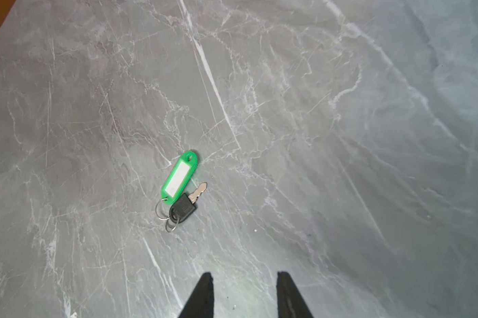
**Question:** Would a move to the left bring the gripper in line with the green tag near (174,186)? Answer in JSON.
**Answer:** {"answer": true}

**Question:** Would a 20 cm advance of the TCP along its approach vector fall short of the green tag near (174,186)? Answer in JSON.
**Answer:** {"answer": false}

